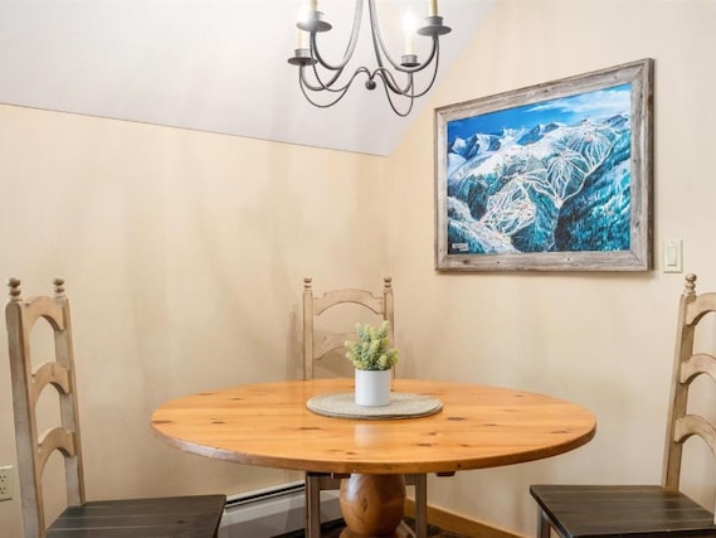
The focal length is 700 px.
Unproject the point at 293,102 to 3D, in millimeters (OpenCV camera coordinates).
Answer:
(-265, -687, 2916)

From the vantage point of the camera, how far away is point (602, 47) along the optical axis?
252cm

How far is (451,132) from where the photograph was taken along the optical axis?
307 centimetres

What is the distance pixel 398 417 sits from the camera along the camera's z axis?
1819 millimetres

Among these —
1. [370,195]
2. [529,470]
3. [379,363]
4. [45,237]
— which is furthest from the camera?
[370,195]

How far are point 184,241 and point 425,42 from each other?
131 centimetres

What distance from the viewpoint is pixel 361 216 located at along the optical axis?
3.32 m

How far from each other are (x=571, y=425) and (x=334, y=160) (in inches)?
71.8

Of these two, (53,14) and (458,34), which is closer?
(53,14)

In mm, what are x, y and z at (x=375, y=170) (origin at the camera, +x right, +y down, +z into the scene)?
(85, -470, 3370)

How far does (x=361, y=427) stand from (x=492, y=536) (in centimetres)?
148

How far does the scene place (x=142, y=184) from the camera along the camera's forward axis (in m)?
2.61

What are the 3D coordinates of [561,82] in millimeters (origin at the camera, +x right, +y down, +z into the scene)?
(765, -699, 2633)

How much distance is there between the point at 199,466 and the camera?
2775mm

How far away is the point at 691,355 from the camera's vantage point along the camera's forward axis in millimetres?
2042

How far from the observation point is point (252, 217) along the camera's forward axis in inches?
115

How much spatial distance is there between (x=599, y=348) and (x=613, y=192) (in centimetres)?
57

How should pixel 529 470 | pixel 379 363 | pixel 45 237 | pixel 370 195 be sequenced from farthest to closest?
pixel 370 195 → pixel 529 470 → pixel 45 237 → pixel 379 363

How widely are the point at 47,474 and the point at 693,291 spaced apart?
85.1 inches

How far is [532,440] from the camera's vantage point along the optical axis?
1.60m

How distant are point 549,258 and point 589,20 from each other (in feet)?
2.90

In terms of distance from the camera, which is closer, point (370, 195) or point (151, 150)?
point (151, 150)

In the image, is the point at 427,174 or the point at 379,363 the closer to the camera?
the point at 379,363
